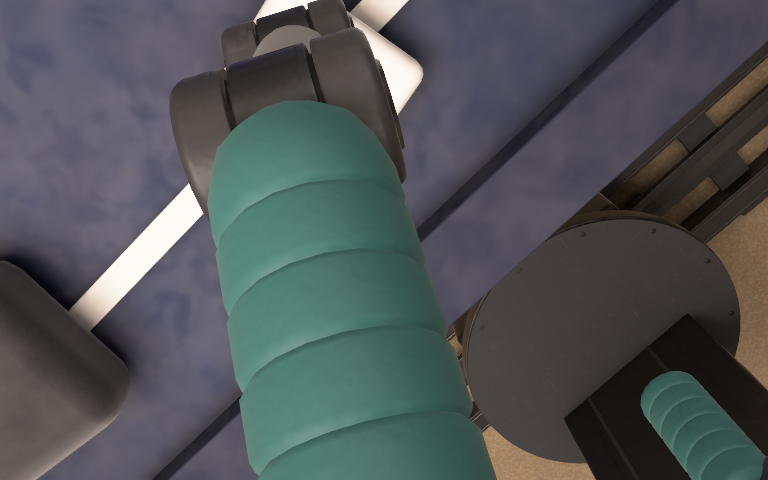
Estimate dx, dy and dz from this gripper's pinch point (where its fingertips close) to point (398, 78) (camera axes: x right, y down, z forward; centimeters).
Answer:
(0.4, -12.1, 24.8)

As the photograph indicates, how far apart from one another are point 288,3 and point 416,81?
0.279 feet

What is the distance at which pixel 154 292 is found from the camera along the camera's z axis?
19.33 inches

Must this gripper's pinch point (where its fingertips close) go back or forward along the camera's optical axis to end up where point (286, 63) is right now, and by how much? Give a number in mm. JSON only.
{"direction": "back", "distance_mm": 113}

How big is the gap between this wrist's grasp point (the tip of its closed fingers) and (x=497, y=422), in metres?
1.029

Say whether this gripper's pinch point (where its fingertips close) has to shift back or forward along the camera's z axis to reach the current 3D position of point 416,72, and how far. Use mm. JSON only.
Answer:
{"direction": "forward", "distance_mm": 249}

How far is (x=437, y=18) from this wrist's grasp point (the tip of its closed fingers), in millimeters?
313

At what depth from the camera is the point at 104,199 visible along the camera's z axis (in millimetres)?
464

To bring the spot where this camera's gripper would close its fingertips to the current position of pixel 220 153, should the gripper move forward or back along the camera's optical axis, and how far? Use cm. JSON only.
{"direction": "back", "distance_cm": 11.7}

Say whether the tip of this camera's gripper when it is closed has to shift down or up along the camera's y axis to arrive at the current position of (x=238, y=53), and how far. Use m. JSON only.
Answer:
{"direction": "up", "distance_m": 0.052}

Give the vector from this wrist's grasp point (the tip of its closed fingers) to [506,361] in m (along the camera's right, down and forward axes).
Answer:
(0.184, 0.161, 0.938)

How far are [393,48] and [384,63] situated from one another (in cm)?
1.0

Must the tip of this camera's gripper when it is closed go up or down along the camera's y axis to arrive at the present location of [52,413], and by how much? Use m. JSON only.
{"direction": "down", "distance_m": 0.082}

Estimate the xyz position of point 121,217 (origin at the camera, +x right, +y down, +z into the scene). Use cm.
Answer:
(-17.1, -1.5, 47.0)

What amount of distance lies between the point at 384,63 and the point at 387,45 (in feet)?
0.034

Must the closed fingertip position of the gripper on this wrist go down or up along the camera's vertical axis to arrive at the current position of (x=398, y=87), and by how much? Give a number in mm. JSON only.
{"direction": "up", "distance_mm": 116}

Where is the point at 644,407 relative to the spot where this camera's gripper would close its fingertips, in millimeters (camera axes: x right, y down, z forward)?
(62, 16, 10)

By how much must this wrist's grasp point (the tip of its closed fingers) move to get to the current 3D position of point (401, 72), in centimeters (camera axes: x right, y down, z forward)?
(0.6, -12.4, 24.7)

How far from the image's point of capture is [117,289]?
1.586 feet

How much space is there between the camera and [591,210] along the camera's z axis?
3.625 feet
